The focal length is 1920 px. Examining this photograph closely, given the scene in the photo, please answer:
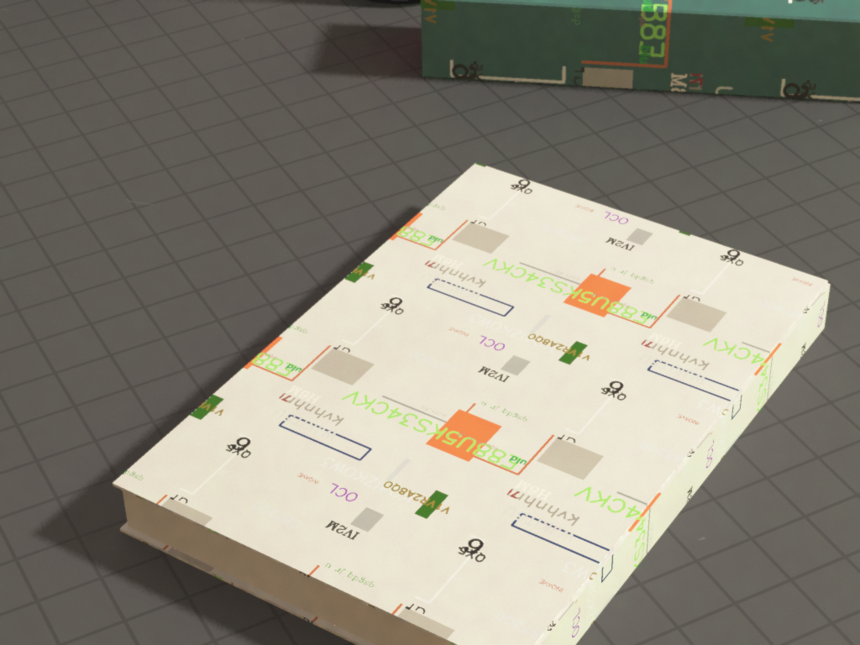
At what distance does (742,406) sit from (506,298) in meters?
0.086

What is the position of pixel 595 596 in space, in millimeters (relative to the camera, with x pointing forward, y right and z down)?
(532, 46, 76)

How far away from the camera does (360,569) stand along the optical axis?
529 millimetres

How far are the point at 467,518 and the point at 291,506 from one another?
0.051 m

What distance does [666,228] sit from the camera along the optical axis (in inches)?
25.81

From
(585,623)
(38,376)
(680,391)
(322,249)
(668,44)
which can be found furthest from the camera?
(668,44)

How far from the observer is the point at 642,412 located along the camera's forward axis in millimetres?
579

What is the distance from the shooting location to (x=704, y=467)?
1.899 feet

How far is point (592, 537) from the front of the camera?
1.764 feet

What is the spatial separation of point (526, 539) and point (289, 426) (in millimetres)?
85

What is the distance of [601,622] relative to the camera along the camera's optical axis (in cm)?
53.8

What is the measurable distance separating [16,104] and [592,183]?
0.233 metres

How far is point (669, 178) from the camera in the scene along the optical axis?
0.714 metres

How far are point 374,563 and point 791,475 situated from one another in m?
0.138

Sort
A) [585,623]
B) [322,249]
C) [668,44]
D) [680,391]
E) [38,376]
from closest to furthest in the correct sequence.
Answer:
[585,623] → [680,391] → [38,376] → [322,249] → [668,44]

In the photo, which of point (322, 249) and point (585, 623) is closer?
point (585, 623)

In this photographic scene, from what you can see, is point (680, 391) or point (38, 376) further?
point (38, 376)

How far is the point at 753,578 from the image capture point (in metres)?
0.551

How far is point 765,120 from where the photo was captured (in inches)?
29.33

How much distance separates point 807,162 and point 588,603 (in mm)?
255

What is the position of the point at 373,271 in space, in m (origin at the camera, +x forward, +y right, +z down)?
(0.639, -0.019, -0.017)

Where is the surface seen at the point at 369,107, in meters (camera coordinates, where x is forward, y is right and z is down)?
(0.758, -0.024, -0.084)
